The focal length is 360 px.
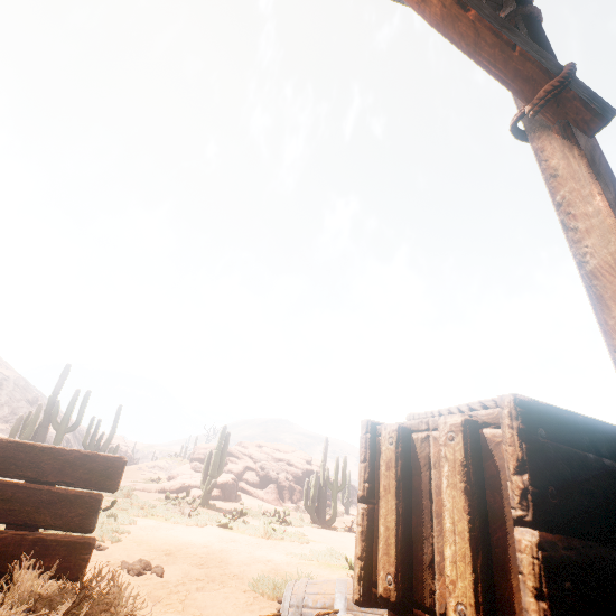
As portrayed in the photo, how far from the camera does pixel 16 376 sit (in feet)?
154

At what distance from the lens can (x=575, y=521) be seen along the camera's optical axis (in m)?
0.84

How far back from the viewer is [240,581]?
5.07 meters

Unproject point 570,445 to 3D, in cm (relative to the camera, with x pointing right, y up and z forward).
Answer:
(66, -35, 93)

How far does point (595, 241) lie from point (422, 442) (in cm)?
150

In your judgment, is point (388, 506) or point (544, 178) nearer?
point (388, 506)

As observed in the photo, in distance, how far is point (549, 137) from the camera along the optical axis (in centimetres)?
224

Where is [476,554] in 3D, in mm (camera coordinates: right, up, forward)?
(393, -582, 861)

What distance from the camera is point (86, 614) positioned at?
1.70 meters

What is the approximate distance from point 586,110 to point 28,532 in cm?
379

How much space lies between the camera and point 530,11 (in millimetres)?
2665

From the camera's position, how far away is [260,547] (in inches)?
322

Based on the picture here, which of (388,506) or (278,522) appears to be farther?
(278,522)

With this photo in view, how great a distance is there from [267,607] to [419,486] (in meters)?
4.26

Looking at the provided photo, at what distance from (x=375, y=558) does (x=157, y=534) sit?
27.8 feet

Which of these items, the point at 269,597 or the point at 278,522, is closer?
the point at 269,597

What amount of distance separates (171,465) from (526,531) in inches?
1306

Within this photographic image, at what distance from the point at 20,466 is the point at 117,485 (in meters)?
0.52

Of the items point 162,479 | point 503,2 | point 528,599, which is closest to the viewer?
point 528,599

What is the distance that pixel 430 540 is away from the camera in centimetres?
104

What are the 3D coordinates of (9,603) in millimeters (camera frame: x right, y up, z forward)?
(-1193, -1177, 1357)

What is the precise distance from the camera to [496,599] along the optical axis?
0.84 meters

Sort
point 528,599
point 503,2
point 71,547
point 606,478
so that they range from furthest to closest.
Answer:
1. point 503,2
2. point 71,547
3. point 606,478
4. point 528,599
